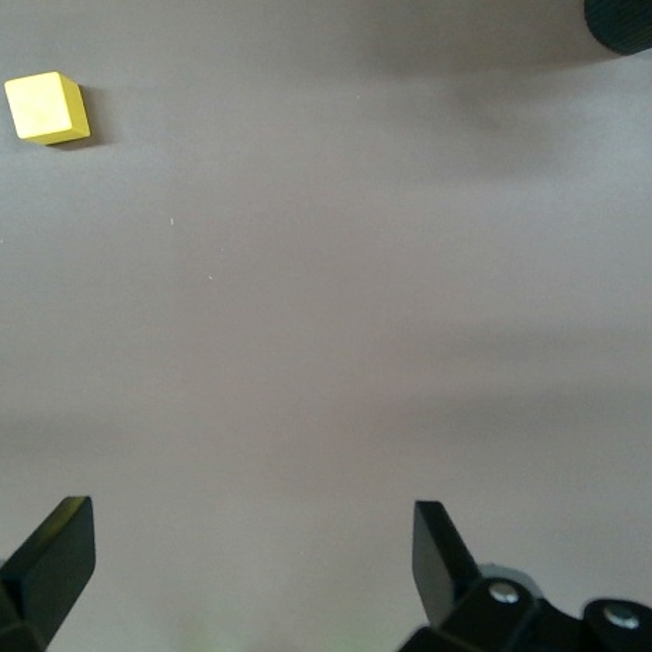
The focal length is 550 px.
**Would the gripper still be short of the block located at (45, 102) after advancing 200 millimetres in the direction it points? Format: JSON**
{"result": true}

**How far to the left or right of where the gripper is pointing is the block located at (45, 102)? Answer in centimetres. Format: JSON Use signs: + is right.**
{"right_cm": -20.3}

